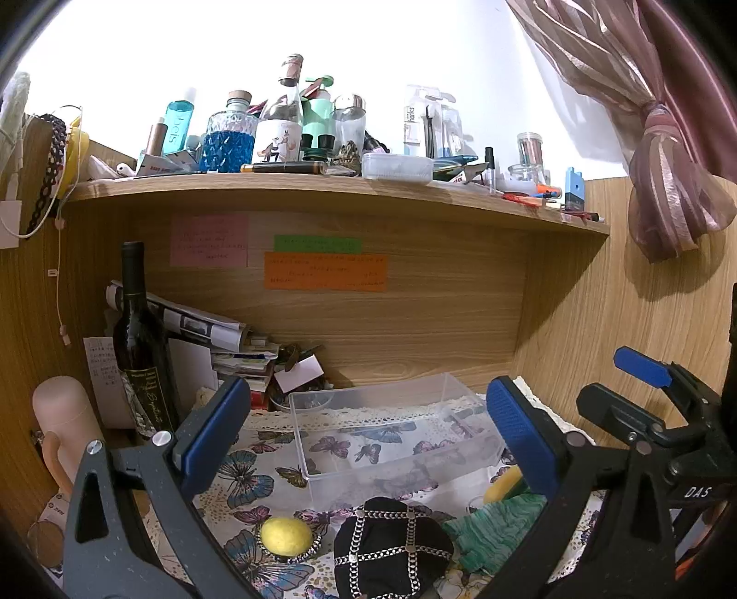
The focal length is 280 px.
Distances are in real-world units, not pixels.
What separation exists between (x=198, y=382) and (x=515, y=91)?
0.86 meters

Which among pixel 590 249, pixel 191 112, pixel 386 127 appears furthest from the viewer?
pixel 386 127

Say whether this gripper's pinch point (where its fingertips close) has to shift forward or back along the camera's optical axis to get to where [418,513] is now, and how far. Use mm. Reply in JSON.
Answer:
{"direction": "forward", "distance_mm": 79}

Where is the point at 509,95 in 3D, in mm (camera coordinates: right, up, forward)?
(329, 476, 473)

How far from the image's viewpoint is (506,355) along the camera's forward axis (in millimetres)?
586

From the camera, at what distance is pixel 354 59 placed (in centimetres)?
40.5

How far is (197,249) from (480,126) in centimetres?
59.6

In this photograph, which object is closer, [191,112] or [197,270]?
[191,112]

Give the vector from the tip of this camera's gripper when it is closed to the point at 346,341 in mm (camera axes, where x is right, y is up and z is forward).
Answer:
(-39, -41, 370)

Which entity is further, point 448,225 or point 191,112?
point 448,225

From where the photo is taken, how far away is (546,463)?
0.194ft

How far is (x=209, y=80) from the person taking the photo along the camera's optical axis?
352 millimetres

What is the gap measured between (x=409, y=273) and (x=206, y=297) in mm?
360

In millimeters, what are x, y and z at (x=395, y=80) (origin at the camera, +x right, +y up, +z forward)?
(53, 425, 430)

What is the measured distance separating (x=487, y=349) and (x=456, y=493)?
359 mm

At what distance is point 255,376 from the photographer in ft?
1.19

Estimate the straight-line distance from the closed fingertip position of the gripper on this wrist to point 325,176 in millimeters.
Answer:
179

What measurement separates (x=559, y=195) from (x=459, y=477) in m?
0.42

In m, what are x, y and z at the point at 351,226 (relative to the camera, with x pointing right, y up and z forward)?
(-0.027, 0.120, 0.459)

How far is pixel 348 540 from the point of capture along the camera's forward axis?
0.18 m

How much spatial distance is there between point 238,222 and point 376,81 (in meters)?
0.37

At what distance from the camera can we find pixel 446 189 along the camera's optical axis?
0.849 ft

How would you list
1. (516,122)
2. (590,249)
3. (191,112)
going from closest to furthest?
(191,112) < (590,249) < (516,122)

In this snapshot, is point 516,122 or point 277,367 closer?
point 277,367

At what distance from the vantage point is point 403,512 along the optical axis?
8.30 inches

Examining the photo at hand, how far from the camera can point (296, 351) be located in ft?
1.38

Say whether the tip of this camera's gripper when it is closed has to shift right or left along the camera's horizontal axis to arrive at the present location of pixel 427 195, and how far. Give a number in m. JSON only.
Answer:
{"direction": "right", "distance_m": 0.057}
